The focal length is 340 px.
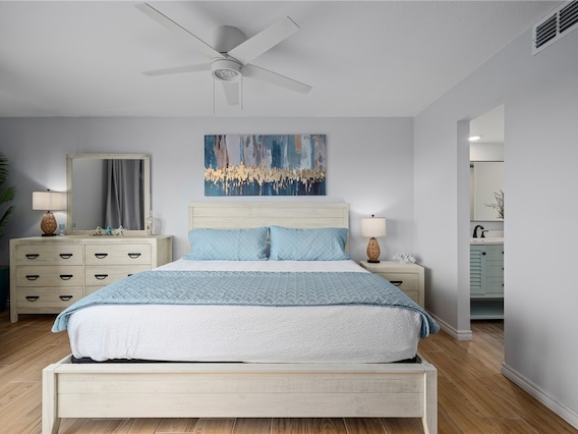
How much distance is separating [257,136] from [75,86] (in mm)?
1913

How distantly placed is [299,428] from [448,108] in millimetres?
3060

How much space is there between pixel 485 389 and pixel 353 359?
3.73ft

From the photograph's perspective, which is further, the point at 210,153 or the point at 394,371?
the point at 210,153

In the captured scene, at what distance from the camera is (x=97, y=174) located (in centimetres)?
421

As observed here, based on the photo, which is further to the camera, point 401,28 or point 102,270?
point 102,270

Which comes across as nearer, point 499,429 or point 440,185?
point 499,429

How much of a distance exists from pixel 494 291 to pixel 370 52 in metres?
2.90

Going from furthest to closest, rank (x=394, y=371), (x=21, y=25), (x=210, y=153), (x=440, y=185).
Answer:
(x=210, y=153) > (x=440, y=185) > (x=21, y=25) > (x=394, y=371)

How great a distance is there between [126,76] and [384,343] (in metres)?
2.95

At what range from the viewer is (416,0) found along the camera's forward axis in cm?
197

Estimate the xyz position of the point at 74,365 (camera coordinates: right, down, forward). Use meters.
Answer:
(-1.13, 0.78, 1.80)

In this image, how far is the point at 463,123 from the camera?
10.5 feet

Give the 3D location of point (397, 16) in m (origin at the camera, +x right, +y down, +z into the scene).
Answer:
(0.66, -1.22, 2.11)

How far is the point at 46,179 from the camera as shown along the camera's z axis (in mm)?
4236

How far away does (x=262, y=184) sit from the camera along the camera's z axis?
166 inches

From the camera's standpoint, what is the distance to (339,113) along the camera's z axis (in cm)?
410

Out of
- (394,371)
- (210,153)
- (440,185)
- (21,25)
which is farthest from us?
(210,153)

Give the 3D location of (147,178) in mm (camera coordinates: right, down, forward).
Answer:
(-1736, -467, 4200)

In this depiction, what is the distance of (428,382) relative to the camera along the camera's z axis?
1756 mm

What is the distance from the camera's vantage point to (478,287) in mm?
3792

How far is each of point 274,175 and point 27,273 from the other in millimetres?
2928

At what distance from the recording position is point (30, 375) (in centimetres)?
249
